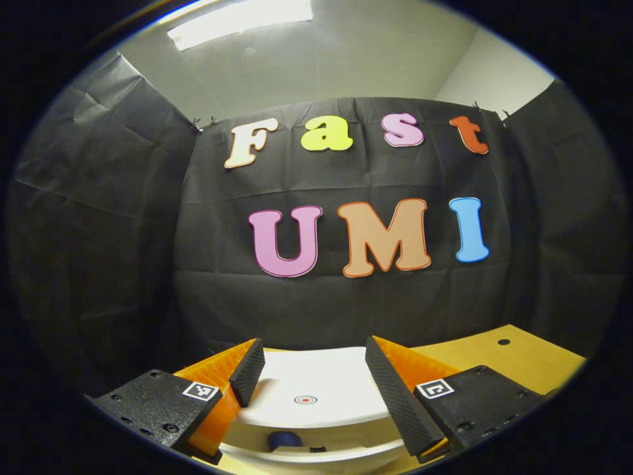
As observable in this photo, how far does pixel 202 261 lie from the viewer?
861 mm

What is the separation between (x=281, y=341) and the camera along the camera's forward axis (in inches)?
30.43

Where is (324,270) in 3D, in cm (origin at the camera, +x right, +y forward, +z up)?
(3.1, 76.8, -13.8)

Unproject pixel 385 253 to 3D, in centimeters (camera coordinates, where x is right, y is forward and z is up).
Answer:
(25.0, 72.7, -6.6)

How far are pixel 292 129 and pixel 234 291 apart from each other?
34.77 inches

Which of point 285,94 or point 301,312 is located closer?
point 301,312

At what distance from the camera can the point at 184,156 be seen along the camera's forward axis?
0.88 m

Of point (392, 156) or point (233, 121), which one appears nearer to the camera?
point (392, 156)

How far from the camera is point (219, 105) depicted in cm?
170.3

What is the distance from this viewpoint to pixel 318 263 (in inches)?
30.50

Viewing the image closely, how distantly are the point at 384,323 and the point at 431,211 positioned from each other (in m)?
0.51

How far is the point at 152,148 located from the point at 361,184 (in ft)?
3.00

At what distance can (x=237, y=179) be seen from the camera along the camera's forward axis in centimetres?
86.3

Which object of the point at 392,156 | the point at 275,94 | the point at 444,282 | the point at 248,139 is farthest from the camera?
the point at 275,94

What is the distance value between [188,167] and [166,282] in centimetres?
69.0

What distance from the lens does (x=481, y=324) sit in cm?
58.3

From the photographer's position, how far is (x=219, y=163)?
0.89 meters

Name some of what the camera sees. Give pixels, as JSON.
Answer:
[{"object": "white bin lid", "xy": [316, 379]}]
